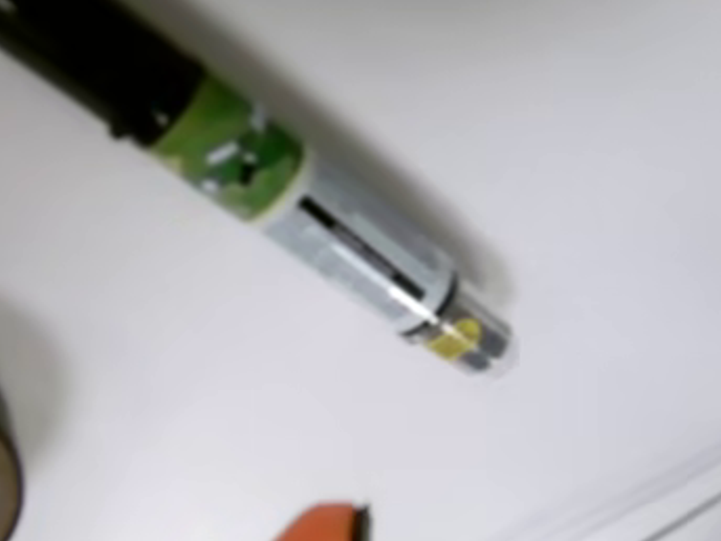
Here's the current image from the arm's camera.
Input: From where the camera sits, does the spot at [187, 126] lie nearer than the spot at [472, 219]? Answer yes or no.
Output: yes
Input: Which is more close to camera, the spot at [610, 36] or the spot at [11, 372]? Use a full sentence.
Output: Comparing how far the spot at [610, 36] and the spot at [11, 372] are from the camera, the nearer is the spot at [11, 372].
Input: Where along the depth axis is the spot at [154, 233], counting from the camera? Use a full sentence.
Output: The estimated depth of the spot at [154, 233] from the camera is 5.7 inches.
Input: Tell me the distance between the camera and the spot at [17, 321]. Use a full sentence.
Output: The z-distance from the camera to the spot at [17, 321] is 5.4 inches.
